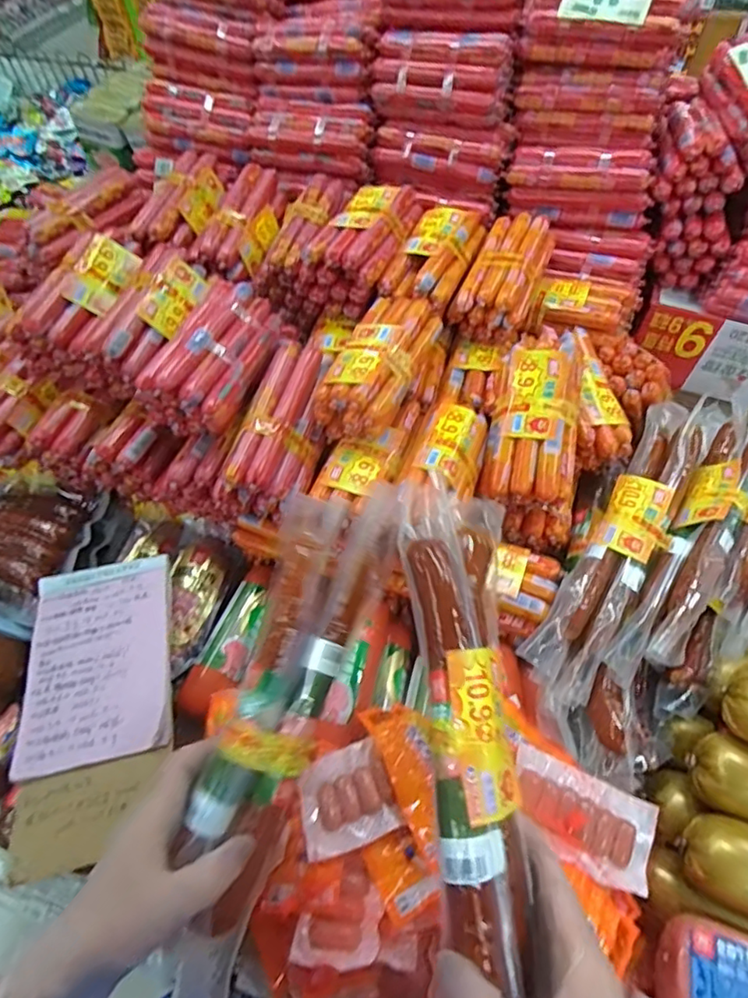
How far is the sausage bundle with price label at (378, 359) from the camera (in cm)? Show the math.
Opposite edges: (415, 297), (334, 440)
Real span ~ 16.2 cm
Span in the image = sqrt((415 - 334)**2 + (440 - 297)**2) = 164 px
Focal length ~ 570 px
Depth = focal length * real span / span in the image = 570 * 16.2 / 164 = 56.3 cm
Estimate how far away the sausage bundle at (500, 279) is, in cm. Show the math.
Opposite edges: (542, 216), (476, 342)
Real span ~ 16.0 cm
Span in the image = sqrt((542 - 476)**2 + (342 - 216)**2) = 142 px
Depth = focal length * real span / span in the image = 570 * 16.0 / 142 = 64.2 cm
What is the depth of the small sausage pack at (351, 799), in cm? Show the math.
Opposite edges: (300, 822), (389, 783)
Real span ~ 7.2 cm
Span in the image = sqrt((389 - 300)**2 + (822 - 783)**2) = 97 px
Depth = focal length * real span / span in the image = 570 * 7.2 / 97 = 42.3 cm
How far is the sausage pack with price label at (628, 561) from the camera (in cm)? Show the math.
Opposite edges: (703, 397), (541, 694)
Real span ~ 30.9 cm
Span in the image = sqrt((703 - 541)**2 + (694 - 397)**2) = 338 px
Depth = focal length * real span / span in the image = 570 * 30.9 / 338 = 52.1 cm
